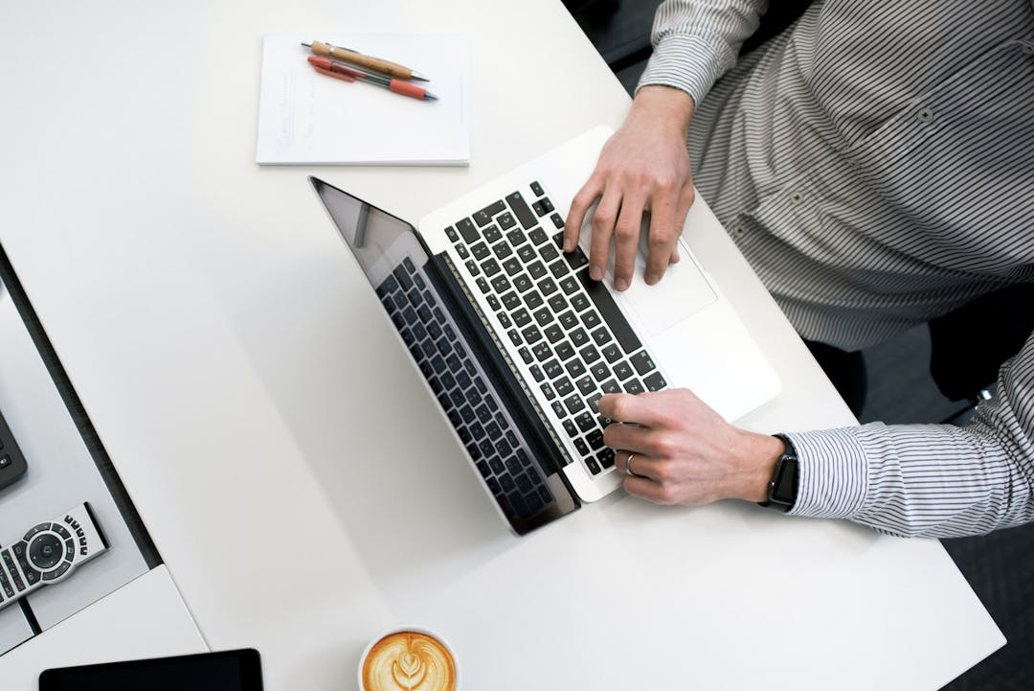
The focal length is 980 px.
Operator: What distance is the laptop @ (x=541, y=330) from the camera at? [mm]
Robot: Approximately 913mm.
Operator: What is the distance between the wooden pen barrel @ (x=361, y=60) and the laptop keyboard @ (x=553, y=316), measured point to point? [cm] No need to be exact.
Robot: Straight line: 34cm.
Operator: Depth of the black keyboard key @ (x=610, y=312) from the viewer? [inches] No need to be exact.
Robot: I'd say 36in.
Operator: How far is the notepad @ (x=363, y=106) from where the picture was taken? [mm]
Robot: 998mm.
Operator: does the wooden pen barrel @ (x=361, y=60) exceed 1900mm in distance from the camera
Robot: no
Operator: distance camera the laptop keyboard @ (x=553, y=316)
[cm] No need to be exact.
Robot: The camera is 92cm from the laptop keyboard @ (x=553, y=316).
